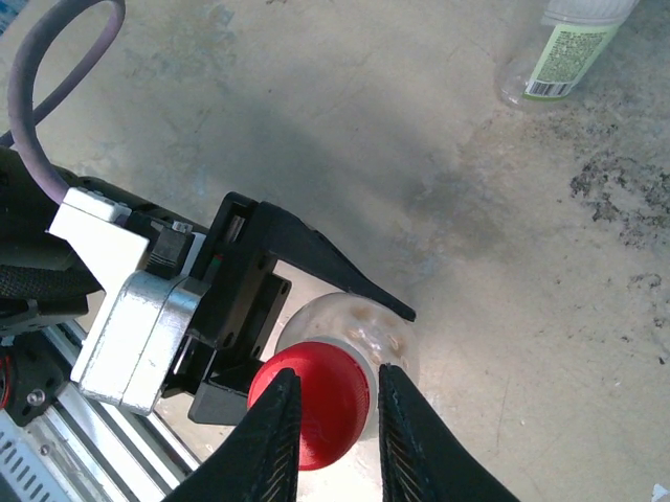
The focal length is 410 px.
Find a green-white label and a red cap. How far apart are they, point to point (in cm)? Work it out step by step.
Green-white label: at (573, 47), depth ≈ 24.6 cm
Red cap: at (333, 382), depth ≈ 10.5 cm
Offset across the image ≈ 21.3 cm
Depth offset = 24.6 - 10.5 = 14.1 cm
Total distance = √(offset across the image² + depth offset²) = √(21.3² + 14.1²) = 25.5 cm
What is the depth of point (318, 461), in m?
0.101
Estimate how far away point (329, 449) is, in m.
0.101
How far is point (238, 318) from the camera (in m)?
0.205
